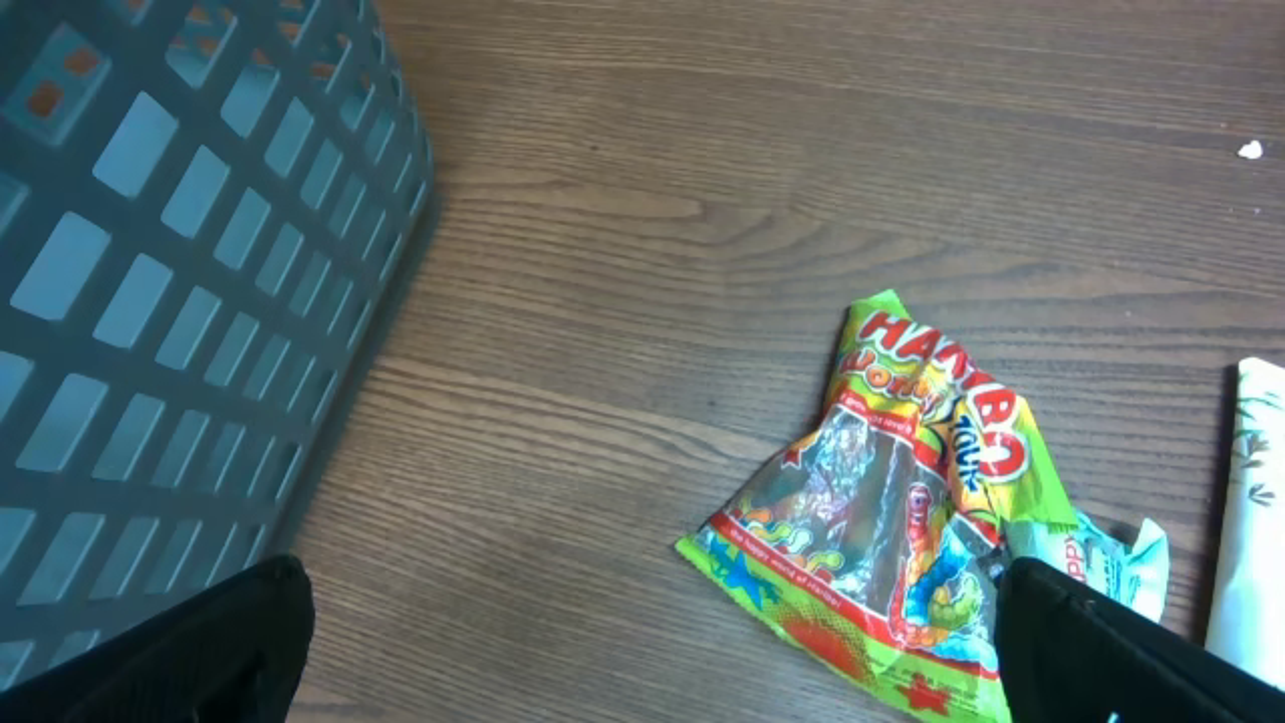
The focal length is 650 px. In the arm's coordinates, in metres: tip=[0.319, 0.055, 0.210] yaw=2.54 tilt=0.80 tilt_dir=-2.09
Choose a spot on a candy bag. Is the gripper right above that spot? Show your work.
Candy bag: pixel (850, 545)
Going straight down, the gripper lands at: (680, 592)
Gap right in the image ≈ 0.071 m
Gap up in the image ≈ 0.018 m
Image right, in the arm's axes = (cos(yaw), sin(yaw)) = (cos(2.54), sin(2.54)) = (-0.824, 0.566)
Image up, in the arm's axes = (-sin(yaw), cos(yaw)) = (-0.566, -0.824)
Move = gap right · image right + gap up · image up = 0.071 · (-0.824, 0.566) + 0.018 · (-0.566, -0.824) = (-0.069, 0.025) m
Goal = tip + move = (0.319, 0.055) + (-0.069, 0.025) = (0.250, 0.080) m
Length of the move = √((-0.069)² + 0.025²) = 0.073 m
Lined up (within 0.02 m)? 0.073 ≥ 0.02, so no
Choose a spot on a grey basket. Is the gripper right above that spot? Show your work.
Grey basket: pixel (221, 201)
Going straight down, the gripper lands at: (680, 592)
Gap right in the image ≈ -0.139 m
Gap up in the image ≈ 0.114 m
Image right, in the arm's axes = (cos(yaw), sin(yaw)) = (cos(2.54), sin(2.54)) = (-0.824, 0.566)
Image up, in the arm's axes = (-sin(yaw), cos(yaw)) = (-0.566, -0.824)
Move = gap right · image right + gap up · image up = -0.139 · (-0.824, 0.566) + 0.114 · (-0.566, -0.824) = (0.050, -0.173) m
Goal = tip + move = (0.319, 0.055) + (0.050, -0.173) = (0.369, -0.118) m
Length of the move = √(0.050² + (-0.173)²) = 0.180 m
Lined up (within 0.02 m)? 0.180 ≥ 0.02, so no
